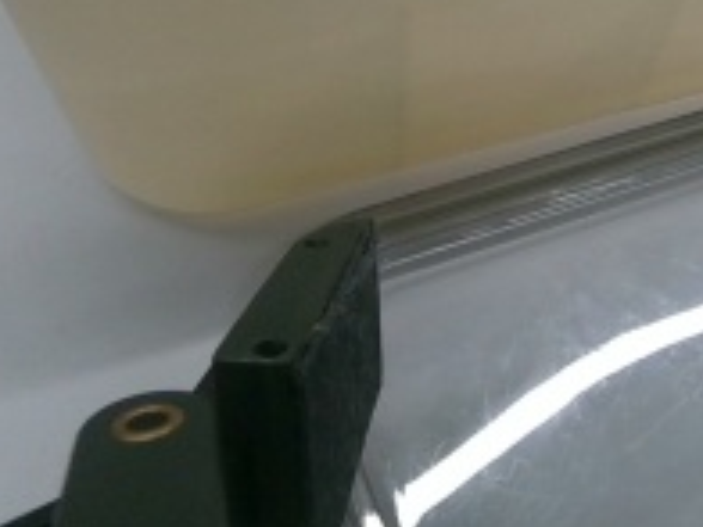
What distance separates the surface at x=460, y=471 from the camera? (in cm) Approximately 13.2cm
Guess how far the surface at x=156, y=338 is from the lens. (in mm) Approximately 148mm
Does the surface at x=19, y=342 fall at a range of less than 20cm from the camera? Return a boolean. True
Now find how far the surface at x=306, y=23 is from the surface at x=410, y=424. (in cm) Approximately 6.9cm
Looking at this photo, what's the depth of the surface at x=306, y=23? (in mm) Approximately 121mm
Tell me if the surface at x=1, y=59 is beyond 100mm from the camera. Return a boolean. True
